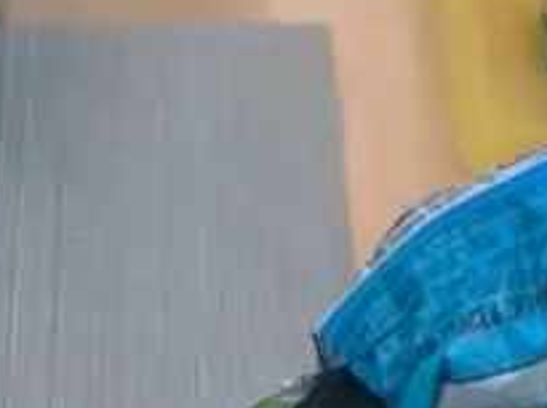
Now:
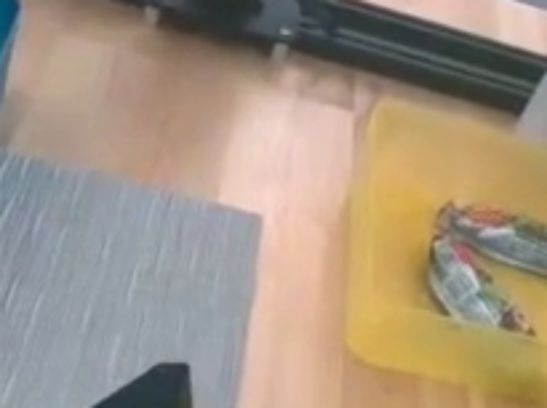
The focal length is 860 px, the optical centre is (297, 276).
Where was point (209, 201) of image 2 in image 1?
[259, 21]
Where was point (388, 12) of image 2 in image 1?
out of view
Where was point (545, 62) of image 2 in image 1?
out of view
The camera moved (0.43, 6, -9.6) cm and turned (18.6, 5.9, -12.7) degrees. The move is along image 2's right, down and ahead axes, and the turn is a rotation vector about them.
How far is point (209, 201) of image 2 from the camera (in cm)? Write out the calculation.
Match in image 1: (259, 21)
Lens distortion: small
With the camera's turn undone = (259, 21) rotated by (-18.6, -5.9, 12.7) degrees = (198, 293)
Shift in y = 293 - 201 = 92 px
Pixels from centre = 293 - 276 = 17 px
Depth = (focal length * move down - pixels from centre * move ahead) / shift = (860 * 6 - 17 * (-9.6)) / 92 = (5160 - (-163.2)) / 92 = 5323.2 / 92 = 57.9 cm
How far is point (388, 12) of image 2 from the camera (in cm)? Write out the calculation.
Match in image 1: out of view, so can't triangulate
Depth by eye ≈ 76.1 cm
